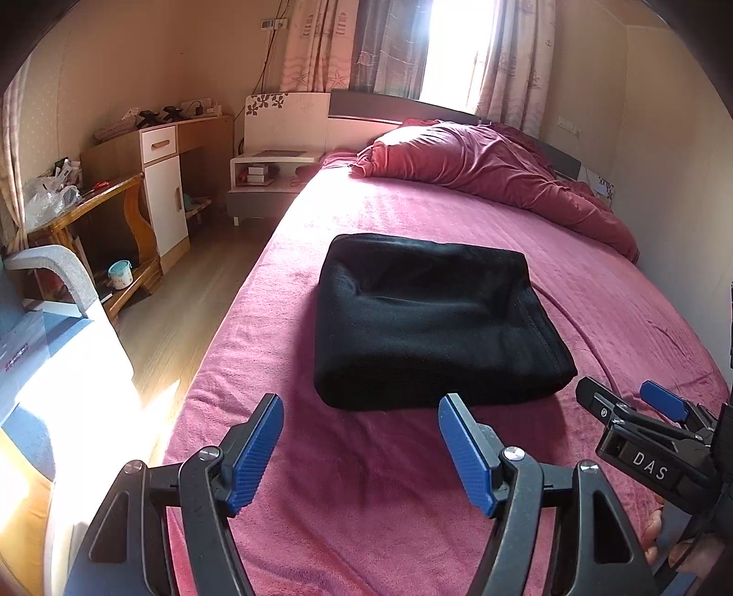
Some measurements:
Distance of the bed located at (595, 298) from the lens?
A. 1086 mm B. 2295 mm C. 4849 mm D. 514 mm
D
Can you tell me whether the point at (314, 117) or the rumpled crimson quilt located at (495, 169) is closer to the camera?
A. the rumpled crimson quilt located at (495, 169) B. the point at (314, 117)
A
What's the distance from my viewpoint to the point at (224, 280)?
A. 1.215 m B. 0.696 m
A
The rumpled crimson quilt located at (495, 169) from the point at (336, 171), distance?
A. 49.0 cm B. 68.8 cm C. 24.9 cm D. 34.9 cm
B
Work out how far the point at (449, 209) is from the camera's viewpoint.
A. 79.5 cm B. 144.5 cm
A
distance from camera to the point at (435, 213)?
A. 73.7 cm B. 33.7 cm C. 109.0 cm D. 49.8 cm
A
